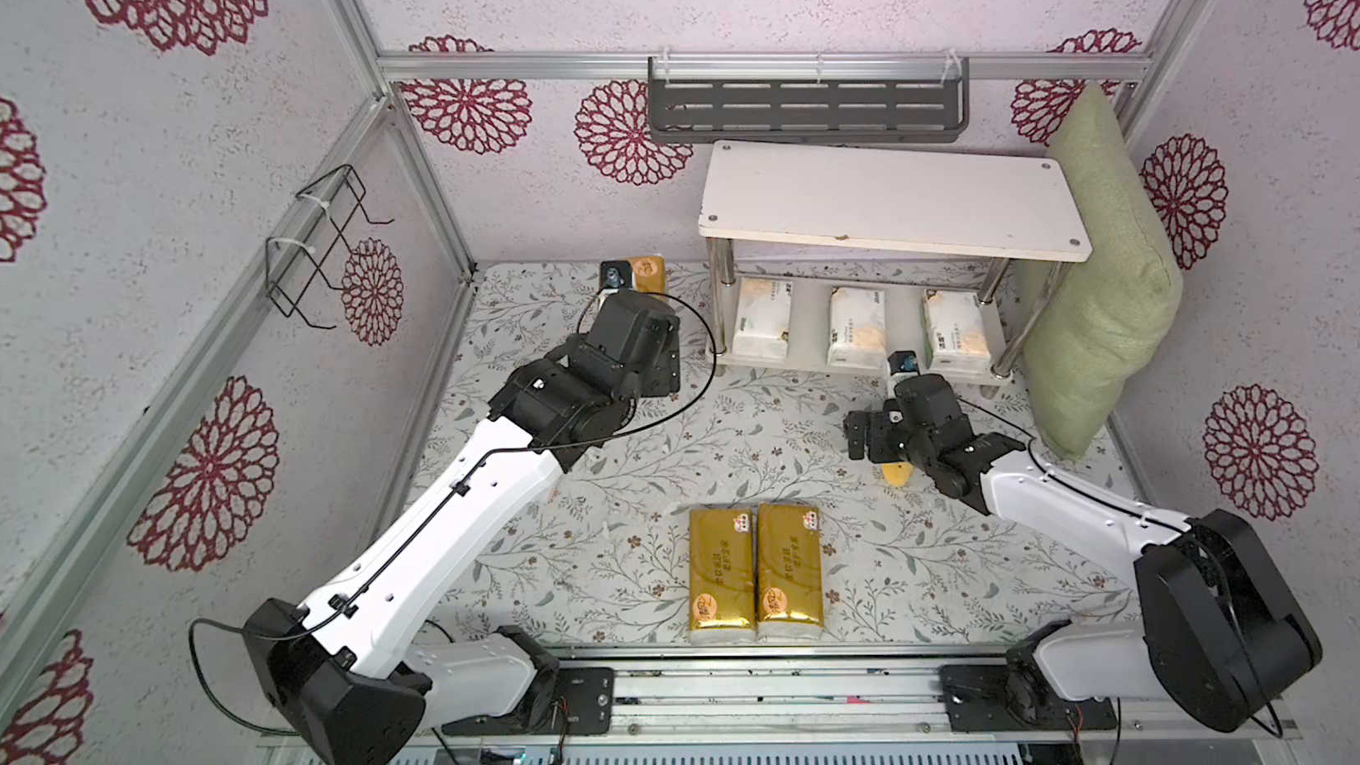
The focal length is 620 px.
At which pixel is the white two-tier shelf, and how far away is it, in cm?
(1007, 207), 82.6 cm
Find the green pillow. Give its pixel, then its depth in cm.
(1097, 318), 77.6 cm
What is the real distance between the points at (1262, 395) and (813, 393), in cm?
60.2
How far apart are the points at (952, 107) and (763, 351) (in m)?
0.479
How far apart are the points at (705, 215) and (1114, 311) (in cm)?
52.0
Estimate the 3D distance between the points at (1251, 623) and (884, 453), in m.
0.409
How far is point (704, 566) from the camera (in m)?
0.795
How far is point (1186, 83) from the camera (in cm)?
92.3
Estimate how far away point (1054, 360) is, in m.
0.856
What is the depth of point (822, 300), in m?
1.073
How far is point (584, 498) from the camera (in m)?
0.930
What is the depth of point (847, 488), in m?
0.937
